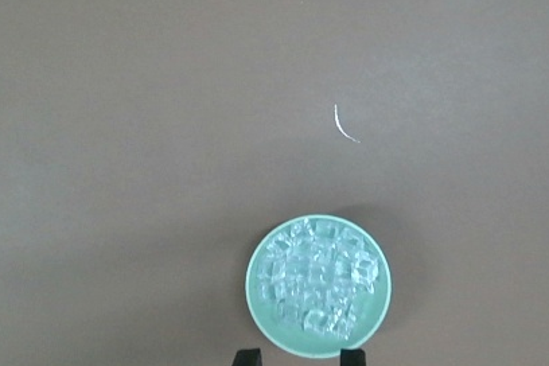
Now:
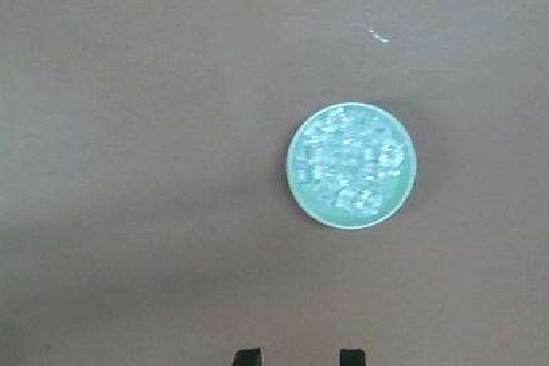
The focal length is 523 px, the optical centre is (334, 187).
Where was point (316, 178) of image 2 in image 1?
[280, 297]
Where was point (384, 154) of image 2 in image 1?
[355, 270]
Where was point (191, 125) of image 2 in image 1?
[142, 236]
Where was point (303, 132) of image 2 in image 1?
[265, 246]
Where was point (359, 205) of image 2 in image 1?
[330, 327]
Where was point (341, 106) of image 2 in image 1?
[306, 219]
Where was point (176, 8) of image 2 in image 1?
[127, 109]
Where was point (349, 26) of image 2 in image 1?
[316, 126]
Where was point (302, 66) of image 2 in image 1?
[264, 170]
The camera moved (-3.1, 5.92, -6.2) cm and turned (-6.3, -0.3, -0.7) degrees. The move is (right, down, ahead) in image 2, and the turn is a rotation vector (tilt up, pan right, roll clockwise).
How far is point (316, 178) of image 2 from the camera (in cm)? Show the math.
Same point in image 1: (280, 297)
Lens distortion: small
Without the rotation = (280, 297) rotated by (6.3, 0.3, 0.7) degrees = (283, 237)
Disparity in y = 237 - 178 = 59 px
Pixels from centre = 237 - 187 = 50 px
Depth = (focal length × move down - pixels from centre × move ahead) / disparity = (523 × 5.92 - 50 × (-6.2)) / 59 = (3096.16 - (-310)) / 59 = 3406.16 / 59 = 57.7 cm
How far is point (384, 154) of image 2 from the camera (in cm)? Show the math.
Same point in image 1: (355, 270)
Lens distortion: small
Without the rotation = (355, 270) rotated by (6.3, 0.3, 0.7) degrees = (357, 212)
Disparity in y = 212 - 154 = 58 px
Pixels from centre = 212 - 187 = 25 px
Depth = (focal length × move down - pixels from centre × move ahead) / disparity = (523 × 5.92 - 25 × (-6.2)) / 58 = (3096.16 - (-155)) / 58 = 3251.16 / 58 = 56.1 cm
